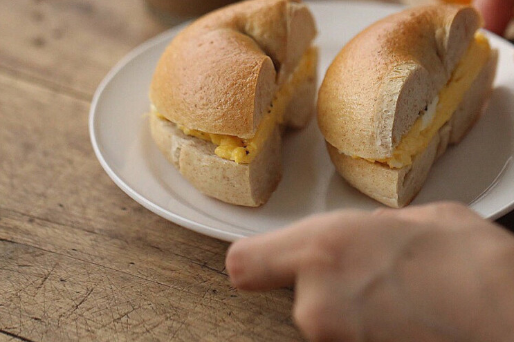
line length the bagel sandwich half located at (236,94) to the white ceramic plate located at (308,165): 0.05m
line length point (434,88) to the bagel bottom half located at (423,161): 0.03m
line length point (46,130) to point (268,242): 0.17m
greater camera distance (point (421,31), point (268,242)): point (421,31)
